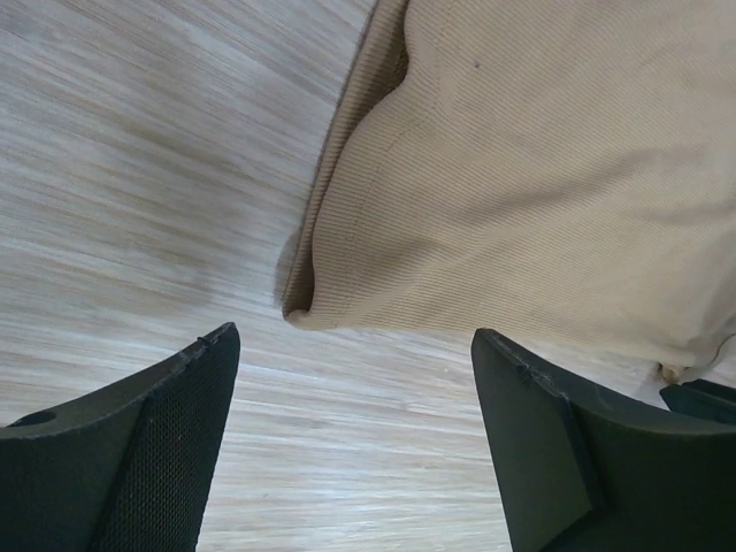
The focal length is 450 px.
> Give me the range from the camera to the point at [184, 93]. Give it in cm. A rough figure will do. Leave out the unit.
13
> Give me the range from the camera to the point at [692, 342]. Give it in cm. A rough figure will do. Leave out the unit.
34
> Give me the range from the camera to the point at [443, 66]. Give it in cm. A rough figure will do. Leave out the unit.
16
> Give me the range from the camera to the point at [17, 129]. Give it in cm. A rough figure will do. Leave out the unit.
12
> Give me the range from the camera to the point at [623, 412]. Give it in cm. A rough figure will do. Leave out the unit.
8
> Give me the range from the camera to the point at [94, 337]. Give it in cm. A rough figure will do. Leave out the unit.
15
